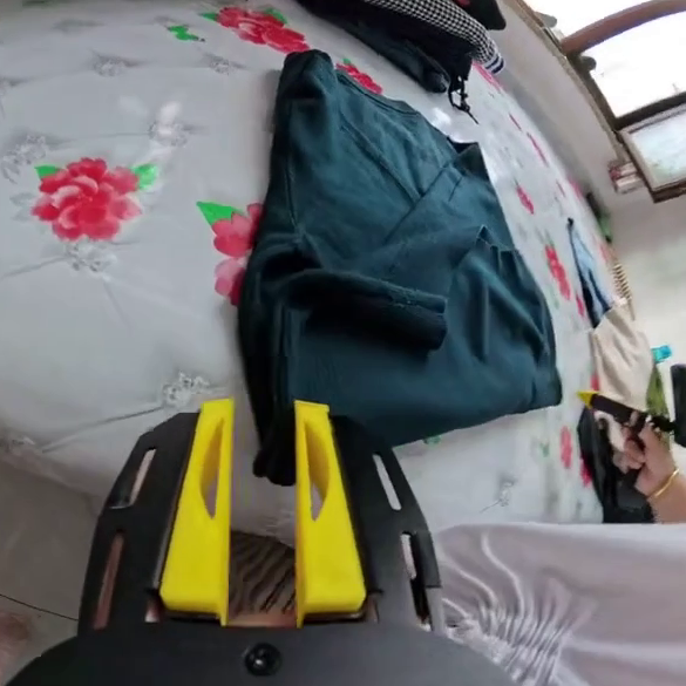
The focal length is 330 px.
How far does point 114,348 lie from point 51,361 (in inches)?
1.91

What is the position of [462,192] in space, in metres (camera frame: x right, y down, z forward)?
(0.223, -0.274, 0.564)

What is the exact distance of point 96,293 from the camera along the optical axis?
0.200 metres

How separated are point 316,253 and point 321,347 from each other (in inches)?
3.57

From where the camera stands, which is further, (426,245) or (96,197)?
(426,245)

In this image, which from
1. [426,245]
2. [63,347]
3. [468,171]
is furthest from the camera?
[468,171]

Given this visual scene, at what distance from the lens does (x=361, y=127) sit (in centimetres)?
44.4

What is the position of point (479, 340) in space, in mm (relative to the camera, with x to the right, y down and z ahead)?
(187, -8, 442)

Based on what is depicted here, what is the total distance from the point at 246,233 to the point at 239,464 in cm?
21.0

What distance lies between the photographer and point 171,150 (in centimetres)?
27.5

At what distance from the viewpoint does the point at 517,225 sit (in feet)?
2.483

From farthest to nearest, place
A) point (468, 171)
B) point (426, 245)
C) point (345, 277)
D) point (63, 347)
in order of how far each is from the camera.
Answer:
point (468, 171)
point (426, 245)
point (345, 277)
point (63, 347)

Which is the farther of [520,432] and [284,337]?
[520,432]

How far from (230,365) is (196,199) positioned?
163 millimetres

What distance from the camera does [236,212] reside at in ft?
0.978

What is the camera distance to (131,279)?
0.220 meters

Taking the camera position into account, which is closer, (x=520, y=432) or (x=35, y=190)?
(x=35, y=190)

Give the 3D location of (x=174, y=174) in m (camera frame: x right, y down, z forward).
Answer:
(-0.151, -0.170, 0.270)

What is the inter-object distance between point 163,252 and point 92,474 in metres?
0.188

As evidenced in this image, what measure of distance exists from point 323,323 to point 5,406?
10.51 inches

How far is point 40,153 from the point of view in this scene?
195 millimetres

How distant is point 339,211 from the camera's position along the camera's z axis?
349 mm

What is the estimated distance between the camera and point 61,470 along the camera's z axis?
0.168 m
